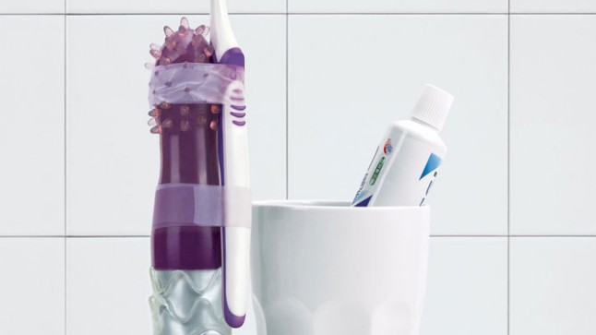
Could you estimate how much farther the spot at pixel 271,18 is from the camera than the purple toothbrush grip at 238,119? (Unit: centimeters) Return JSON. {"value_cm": 15.9}
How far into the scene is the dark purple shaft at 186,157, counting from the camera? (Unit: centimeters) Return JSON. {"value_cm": 69.2}
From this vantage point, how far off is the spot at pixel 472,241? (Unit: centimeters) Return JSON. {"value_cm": 85.0}
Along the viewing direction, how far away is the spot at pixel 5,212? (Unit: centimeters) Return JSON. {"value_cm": 85.3}
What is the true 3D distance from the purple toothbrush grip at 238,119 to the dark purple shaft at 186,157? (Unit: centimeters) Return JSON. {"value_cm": 2.6}
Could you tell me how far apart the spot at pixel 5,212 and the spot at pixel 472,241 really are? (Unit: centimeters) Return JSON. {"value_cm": 23.6}
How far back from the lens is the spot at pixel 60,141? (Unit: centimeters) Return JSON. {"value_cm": 85.3}
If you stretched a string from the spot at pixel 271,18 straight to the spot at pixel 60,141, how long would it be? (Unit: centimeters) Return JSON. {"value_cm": 12.4}
